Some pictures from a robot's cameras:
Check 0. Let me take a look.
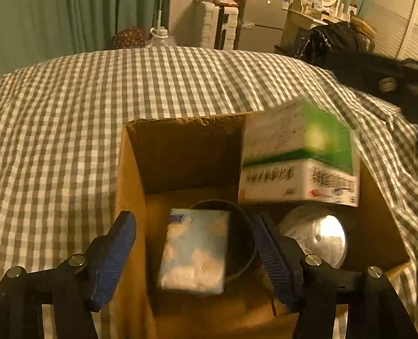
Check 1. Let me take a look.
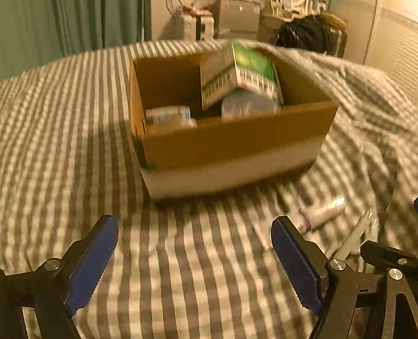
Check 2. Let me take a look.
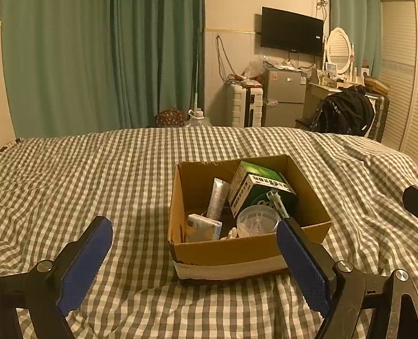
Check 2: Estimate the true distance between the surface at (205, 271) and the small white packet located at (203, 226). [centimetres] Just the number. 7.2
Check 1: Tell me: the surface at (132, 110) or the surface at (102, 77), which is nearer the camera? surface at (132, 110)
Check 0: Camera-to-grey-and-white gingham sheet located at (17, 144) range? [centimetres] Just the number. 26.1
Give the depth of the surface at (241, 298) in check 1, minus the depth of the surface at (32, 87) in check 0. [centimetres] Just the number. -15.9
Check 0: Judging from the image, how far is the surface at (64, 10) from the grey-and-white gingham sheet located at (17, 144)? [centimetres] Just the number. 188.6
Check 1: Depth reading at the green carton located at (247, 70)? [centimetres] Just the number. 26.5
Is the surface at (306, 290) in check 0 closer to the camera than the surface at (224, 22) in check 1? yes
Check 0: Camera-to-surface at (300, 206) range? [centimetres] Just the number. 16.9
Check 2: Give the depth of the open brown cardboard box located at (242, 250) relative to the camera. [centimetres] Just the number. 27.1
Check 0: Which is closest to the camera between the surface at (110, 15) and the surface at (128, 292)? surface at (128, 292)
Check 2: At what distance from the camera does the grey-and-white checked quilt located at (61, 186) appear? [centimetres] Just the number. 46.6
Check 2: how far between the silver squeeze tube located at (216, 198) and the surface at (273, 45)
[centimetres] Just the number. 219.2
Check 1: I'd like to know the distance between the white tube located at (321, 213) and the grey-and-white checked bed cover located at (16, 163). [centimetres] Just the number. 41.9
